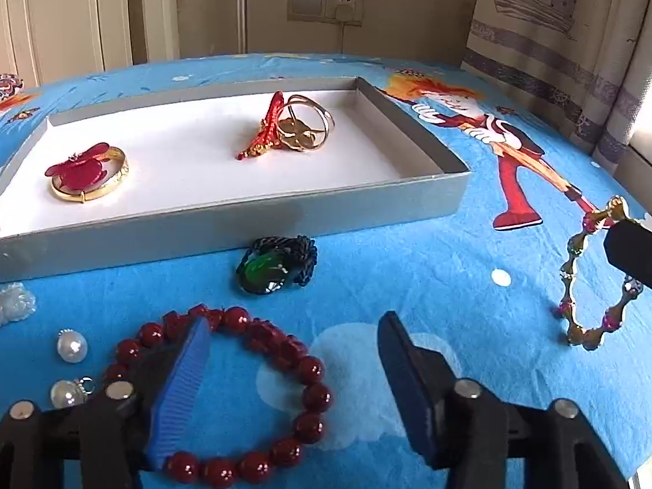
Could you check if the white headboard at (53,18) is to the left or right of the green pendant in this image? Left.
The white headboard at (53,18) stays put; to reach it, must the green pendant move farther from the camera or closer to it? Farther.
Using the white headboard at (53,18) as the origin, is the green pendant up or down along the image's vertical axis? Down.
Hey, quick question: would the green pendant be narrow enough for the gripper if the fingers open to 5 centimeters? Yes.
